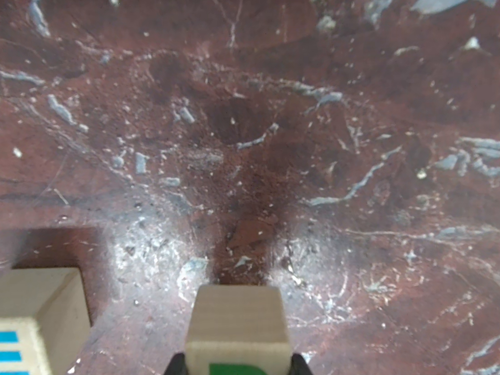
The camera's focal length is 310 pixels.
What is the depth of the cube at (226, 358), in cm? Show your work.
Physical span ≈ 2.9 cm
Edge pixels: (185, 357), (290, 361)
Span in the image = sqrt((290 - 185)^2 + (361 - 357)^2) = 105 px
Distance = focal length * physical span / span in the image = 310 * 2.9 / 105 = 8.6 cm
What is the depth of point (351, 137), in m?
0.11
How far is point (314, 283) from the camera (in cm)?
12.7
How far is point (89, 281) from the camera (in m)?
0.13
